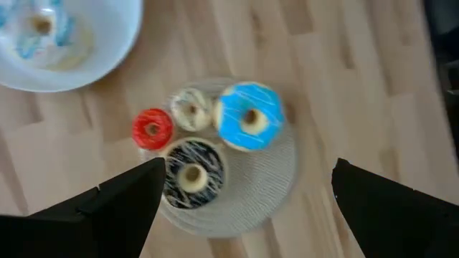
Q1. Suppose a fan blew on the red donut seen at (153, 129) from the side that faces away from the centre of the picture. Which way would it get pushed, right or left?
A1. right

Q2. If the robot was trying to centre the red donut seen at (153, 129), did its aim overshoot to the right?
A2. yes

Q3. Reading the image from its top edge downward, does the chocolate donut seen at (191, 174) come before the small white donut seen at (191, 110)?
A3. no

